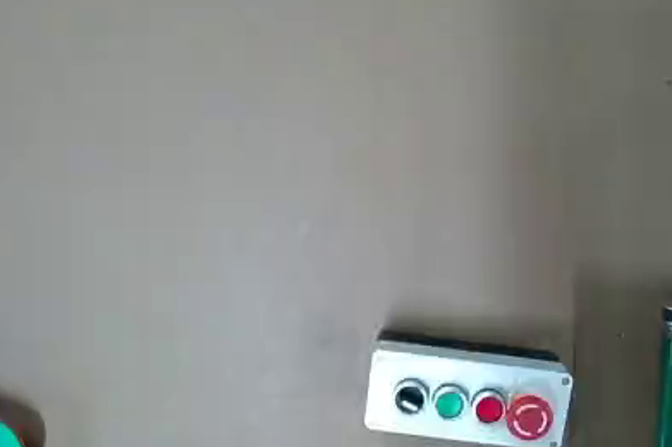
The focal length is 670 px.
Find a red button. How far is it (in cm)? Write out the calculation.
Position in the image: (530, 413)
Edge pixels: (507, 417), (552, 417)
Size in pixels = 552 - 507 = 45 px
Real size: about 3.7 cm
Depth = focal length * real size / size in pixels = 670 * 3.7 / 45 = 55.1 cm
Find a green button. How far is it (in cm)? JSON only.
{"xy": [449, 404], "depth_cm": 55.4}
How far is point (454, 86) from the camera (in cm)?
58.0
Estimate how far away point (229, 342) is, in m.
0.620
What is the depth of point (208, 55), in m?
0.573
